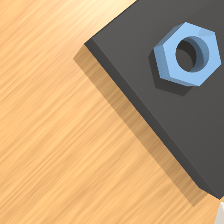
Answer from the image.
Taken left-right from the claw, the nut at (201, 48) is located 0.056 m to the right.
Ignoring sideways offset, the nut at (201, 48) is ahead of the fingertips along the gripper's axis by 0.116 m.
